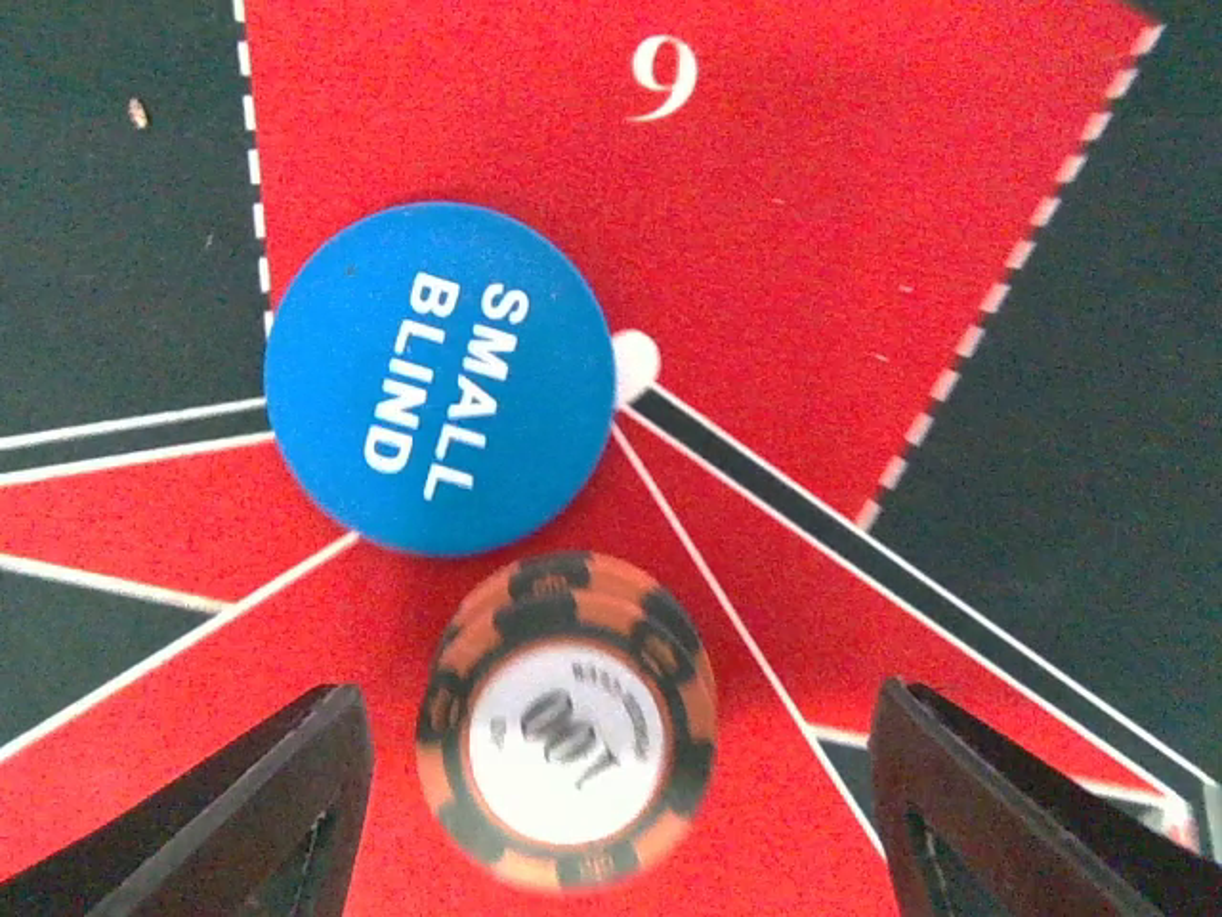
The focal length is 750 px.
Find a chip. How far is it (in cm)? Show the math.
Pixel: (566, 726)
Edges: (417, 740), (715, 740)
Apparent size = 715 − 417 = 298 px
Actual size ≈ 3.9 cm
Distance from the camera = focal length × actual size ÷ apparent size = 750 × 3.9 ÷ 298 = 9.8 cm
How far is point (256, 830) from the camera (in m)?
0.067
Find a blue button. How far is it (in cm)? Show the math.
Pixel: (440, 373)
Edges: (440, 203), (440, 554)
Apparent size = 554 − 203 = 351 px
Actual size ≈ 4.8 cm
Distance from the camera = focal length × actual size ÷ apparent size = 750 × 4.8 ÷ 351 = 10.3 cm
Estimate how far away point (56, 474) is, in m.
0.102
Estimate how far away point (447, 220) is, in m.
0.102
